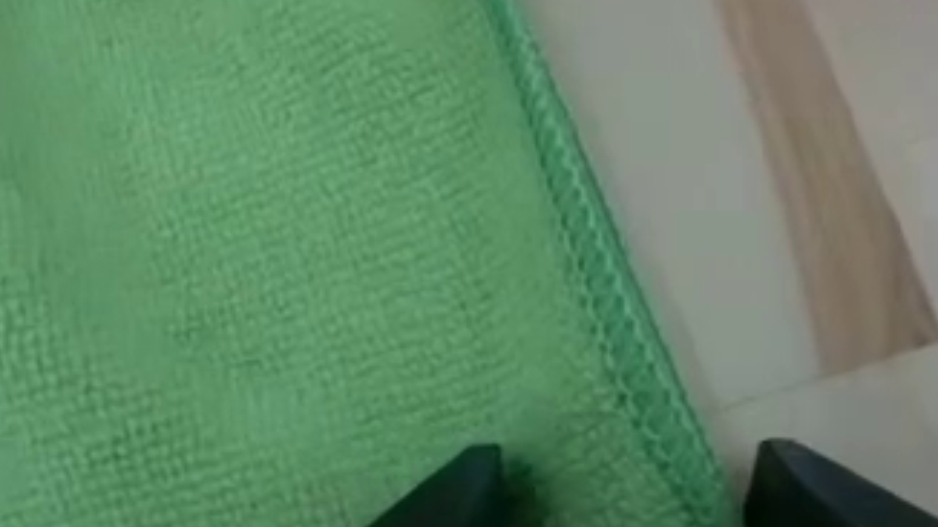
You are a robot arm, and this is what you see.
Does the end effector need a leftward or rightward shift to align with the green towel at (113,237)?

left

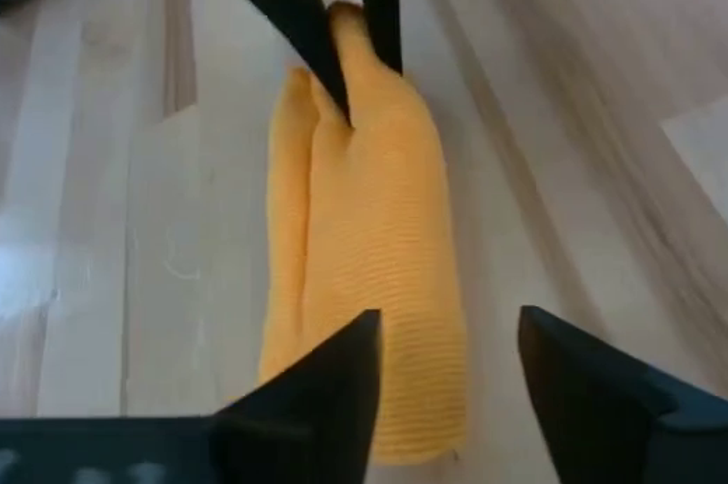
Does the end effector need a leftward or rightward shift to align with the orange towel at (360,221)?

left

